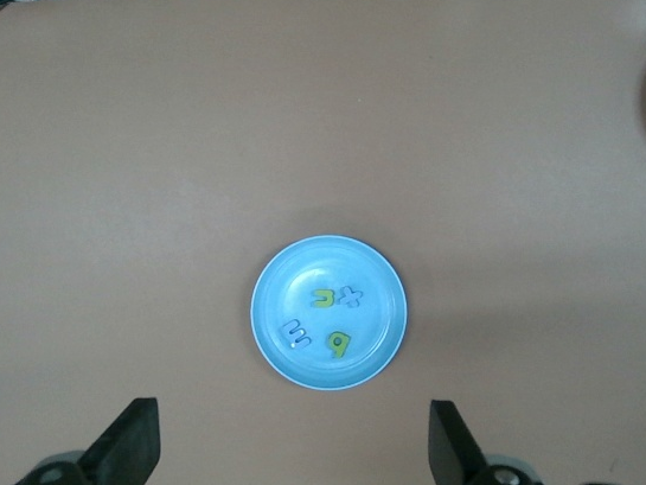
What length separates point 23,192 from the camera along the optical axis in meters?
0.613

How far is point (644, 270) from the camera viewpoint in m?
0.614

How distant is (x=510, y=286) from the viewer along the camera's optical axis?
0.613 metres

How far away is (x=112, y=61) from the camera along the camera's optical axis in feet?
2.014

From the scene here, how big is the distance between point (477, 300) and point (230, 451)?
15.33 inches

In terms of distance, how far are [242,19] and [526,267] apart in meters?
0.504

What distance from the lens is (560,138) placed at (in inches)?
24.19

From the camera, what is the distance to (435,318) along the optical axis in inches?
24.12

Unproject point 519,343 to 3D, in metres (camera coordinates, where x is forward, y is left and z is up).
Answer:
(0.613, -0.265, -0.136)

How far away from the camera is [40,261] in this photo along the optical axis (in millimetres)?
613

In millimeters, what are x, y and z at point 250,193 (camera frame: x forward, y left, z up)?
(613, 96, 64)

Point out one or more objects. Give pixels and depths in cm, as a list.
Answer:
- blue plate [296,274]: 60.6 cm

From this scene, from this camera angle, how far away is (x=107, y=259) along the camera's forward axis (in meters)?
0.613

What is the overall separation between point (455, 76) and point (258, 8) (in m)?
0.277

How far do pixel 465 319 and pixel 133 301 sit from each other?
446mm
